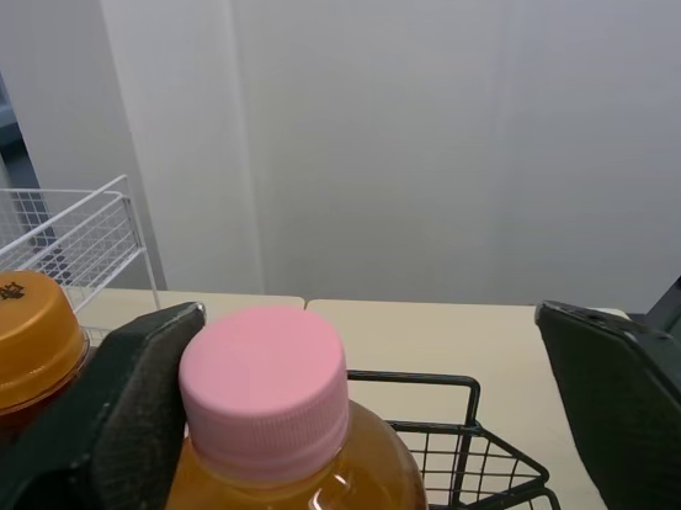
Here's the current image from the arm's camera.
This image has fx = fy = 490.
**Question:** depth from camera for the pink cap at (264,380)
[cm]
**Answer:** 7.4 centimetres

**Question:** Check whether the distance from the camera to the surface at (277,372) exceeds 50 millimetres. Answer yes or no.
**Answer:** Yes

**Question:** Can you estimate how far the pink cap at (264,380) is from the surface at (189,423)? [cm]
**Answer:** 1.5 centimetres

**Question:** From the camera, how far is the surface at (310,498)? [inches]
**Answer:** 3.4 inches

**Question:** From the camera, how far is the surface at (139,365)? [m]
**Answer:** 0.069 metres

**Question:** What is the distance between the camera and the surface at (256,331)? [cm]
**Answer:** 8.3 centimetres

